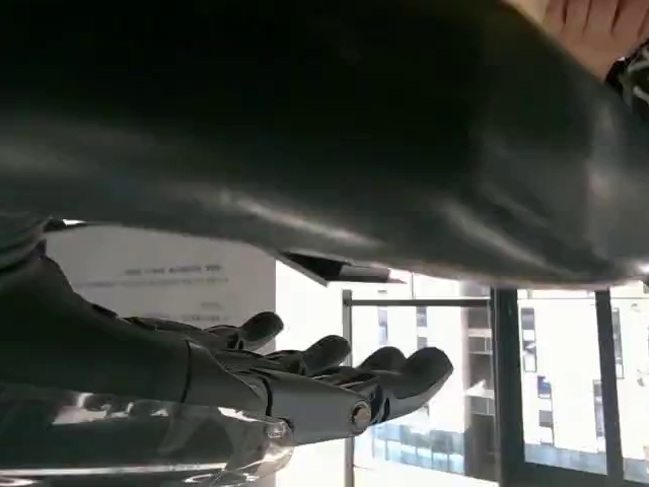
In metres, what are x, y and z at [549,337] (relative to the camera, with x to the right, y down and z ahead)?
(1.609, 0.673, 3.098)

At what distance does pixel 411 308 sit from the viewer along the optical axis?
141.41 inches

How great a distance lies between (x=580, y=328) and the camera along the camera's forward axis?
3.015m

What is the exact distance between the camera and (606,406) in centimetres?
284.9

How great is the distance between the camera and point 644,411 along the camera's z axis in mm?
2760

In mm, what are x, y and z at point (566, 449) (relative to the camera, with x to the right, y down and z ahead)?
(1659, 1417, 2946)

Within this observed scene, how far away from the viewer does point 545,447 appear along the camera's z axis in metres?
3.005

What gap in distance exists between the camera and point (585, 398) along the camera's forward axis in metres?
2.935

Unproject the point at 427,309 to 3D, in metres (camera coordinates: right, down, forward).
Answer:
(0.832, 0.537, 3.533)

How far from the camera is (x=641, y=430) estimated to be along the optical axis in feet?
9.029

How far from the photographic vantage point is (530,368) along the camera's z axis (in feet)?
10.226

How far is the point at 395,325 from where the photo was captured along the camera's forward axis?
11.922 feet
